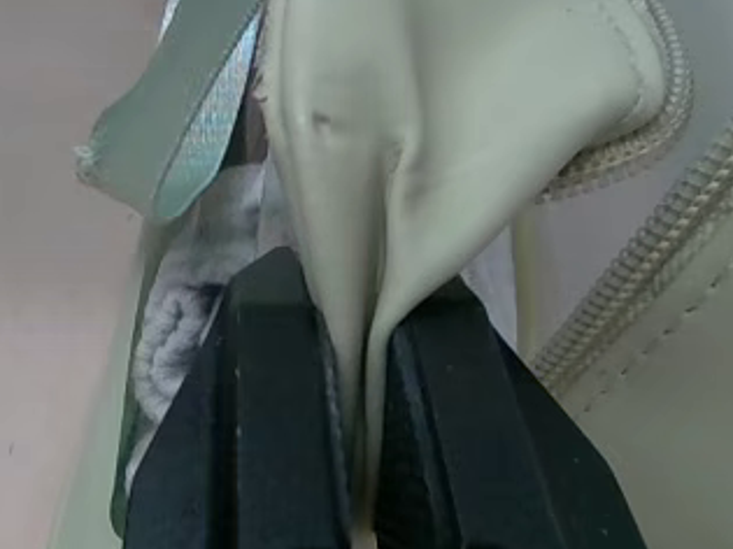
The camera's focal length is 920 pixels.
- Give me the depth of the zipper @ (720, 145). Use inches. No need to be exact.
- The zipper @ (720, 145) sits about 3 inches away.
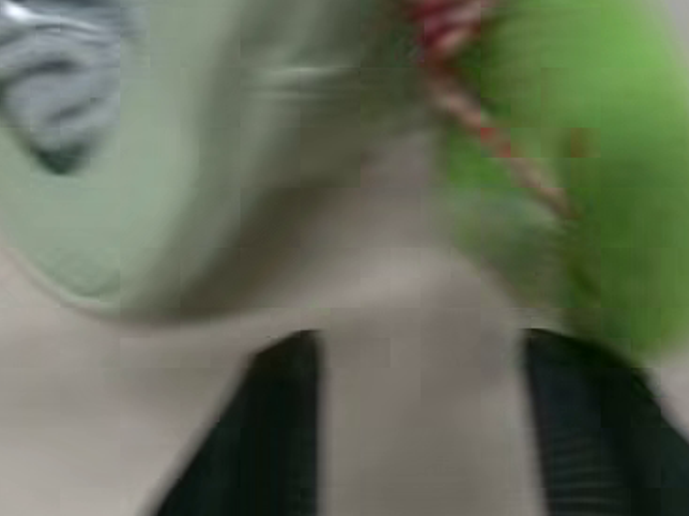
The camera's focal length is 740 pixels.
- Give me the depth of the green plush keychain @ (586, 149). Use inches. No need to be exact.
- The green plush keychain @ (586, 149) sits about 3 inches away.
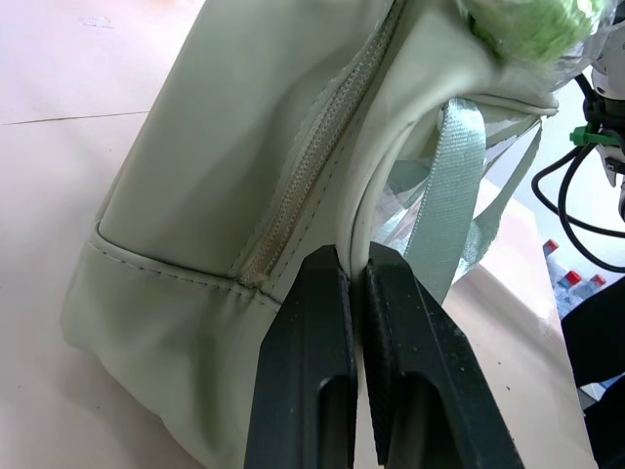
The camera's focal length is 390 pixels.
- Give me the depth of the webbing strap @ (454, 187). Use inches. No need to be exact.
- The webbing strap @ (454, 187) sits about 4 inches away.
